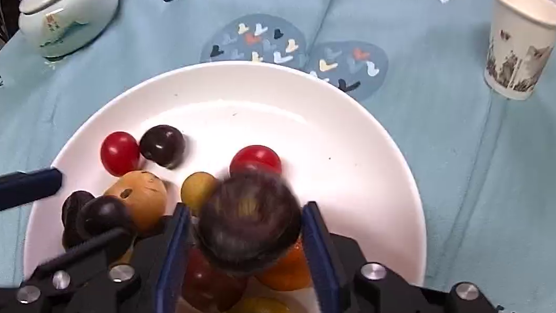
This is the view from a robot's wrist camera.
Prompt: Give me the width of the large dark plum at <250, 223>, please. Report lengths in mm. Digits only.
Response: 38

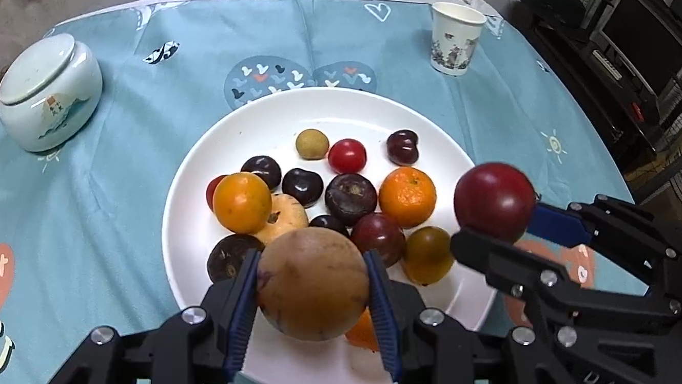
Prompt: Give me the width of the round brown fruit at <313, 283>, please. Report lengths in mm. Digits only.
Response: 37

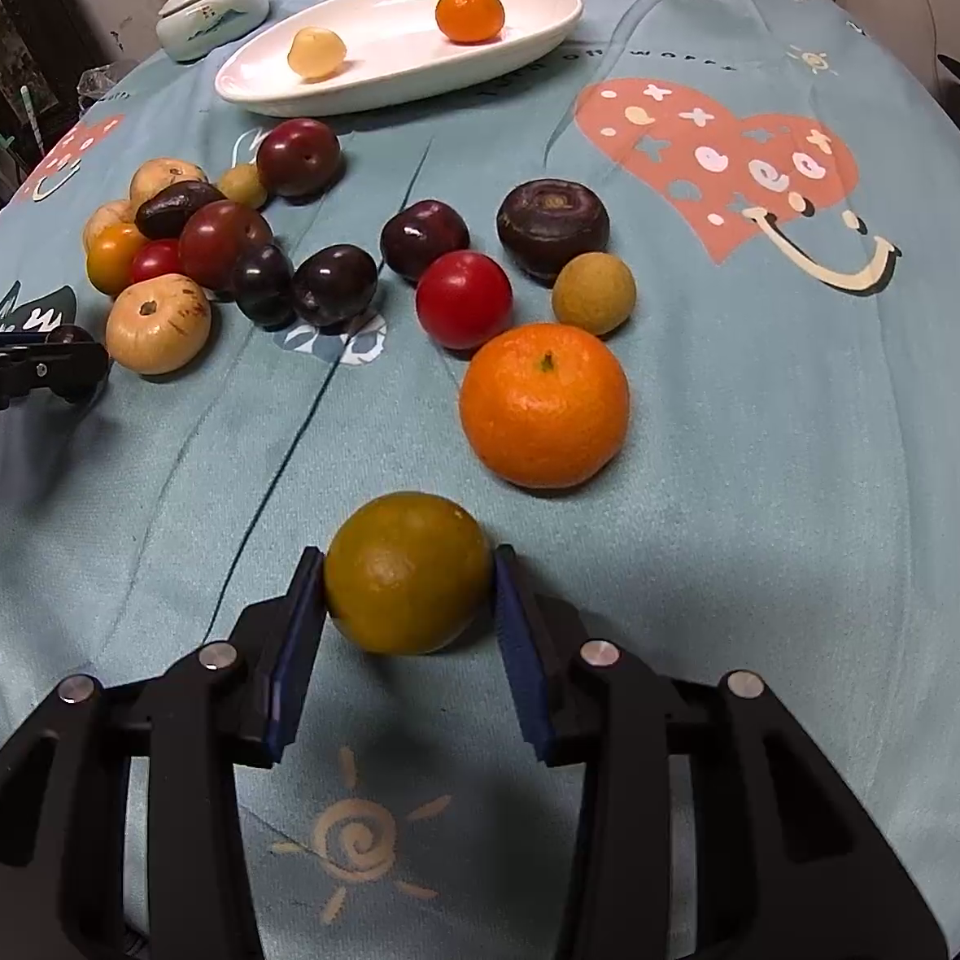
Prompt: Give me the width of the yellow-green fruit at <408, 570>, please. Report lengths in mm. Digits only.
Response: 37

